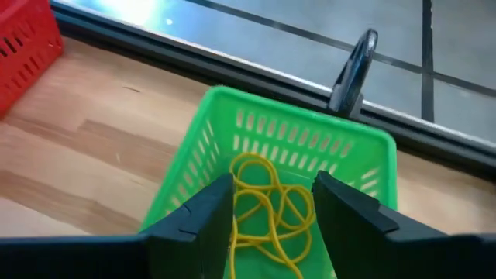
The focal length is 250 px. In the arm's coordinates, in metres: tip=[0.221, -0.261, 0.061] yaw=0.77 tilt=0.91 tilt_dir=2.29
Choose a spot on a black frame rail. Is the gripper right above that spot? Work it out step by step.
Black frame rail: pixel (428, 142)
Going straight down, the gripper lands at: (260, 220)
Gap right in the image: about 0.131 m
Gap up in the image: about 0.061 m
Image right, in the arm's axes = (cos(yaw), sin(yaw)) = (cos(0.77), sin(0.77)) = (0.718, 0.696)
Image up, in the arm's axes = (-sin(yaw), cos(yaw)) = (-0.696, 0.718)
Move = gap right * image right + gap up * image up = 0.131 * (0.718, 0.696) + 0.061 * (-0.696, 0.718) = (0.052, 0.135) m
Target = tip + move = (0.221, -0.261) + (0.052, 0.135) = (0.273, -0.126) m
Length of the move = sqrt(0.052^2 + 0.135^2) = 0.145 m
Lined up (within 0.02 m)? 0.145 >= 0.02, so no
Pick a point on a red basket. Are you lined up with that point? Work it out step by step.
Red basket: pixel (29, 33)
Going straight down, the gripper lands at: (260, 220)
Gap right in the image: about -0.176 m
Gap up in the image: about 0.122 m
Image right, in the arm's axes = (cos(yaw), sin(yaw)) = (cos(0.77), sin(0.77)) = (0.718, 0.696)
Image up, in the arm's axes = (-sin(yaw), cos(yaw)) = (-0.696, 0.718)
Move = gap right * image right + gap up * image up = -0.176 * (0.718, 0.696) + 0.122 * (-0.696, 0.718) = (-0.211, -0.035) m
Target = tip + move = (0.221, -0.261) + (-0.211, -0.035) = (0.010, -0.296) m
Length of the move = sqrt((-0.211)^2 + (-0.035)^2) = 0.214 m
Lined up (within 0.02 m)? 0.214 >= 0.02, so no
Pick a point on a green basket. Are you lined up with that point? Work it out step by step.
Green basket: pixel (311, 142)
Going straight down, the gripper lands at: (260, 220)
Gap right in the image: about 0.030 m
Gap up in the image: about 0.044 m
Image right, in the arm's axes = (cos(yaw), sin(yaw)) = (cos(0.77), sin(0.77)) = (0.718, 0.696)
Image up, in the arm's axes = (-sin(yaw), cos(yaw)) = (-0.696, 0.718)
Move = gap right * image right + gap up * image up = 0.030 * (0.718, 0.696) + 0.044 * (-0.696, 0.718) = (-0.009, 0.052) m
Target = tip + move = (0.221, -0.261) + (-0.009, 0.052) = (0.212, -0.209) m
Length of the move = sqrt((-0.009)^2 + 0.052^2) = 0.053 m
Lined up (within 0.02 m)? 0.053 >= 0.02, so no
